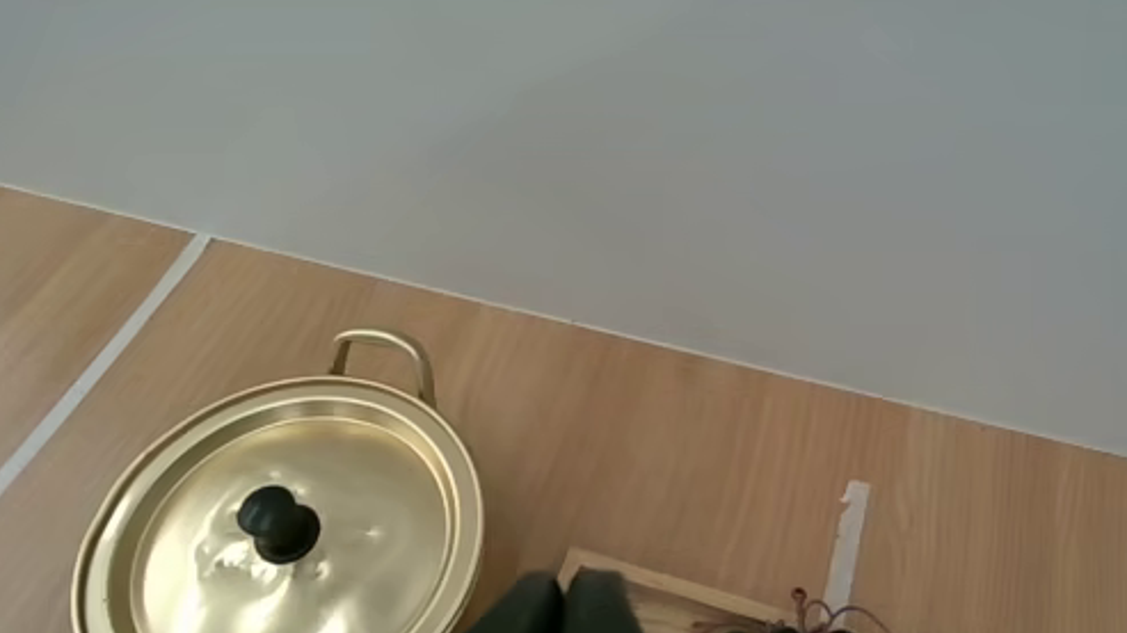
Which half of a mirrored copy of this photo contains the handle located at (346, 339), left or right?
Right
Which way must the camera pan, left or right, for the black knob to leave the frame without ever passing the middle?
Right
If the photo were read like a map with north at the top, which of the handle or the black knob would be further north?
The handle
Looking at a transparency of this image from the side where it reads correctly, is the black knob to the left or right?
Left
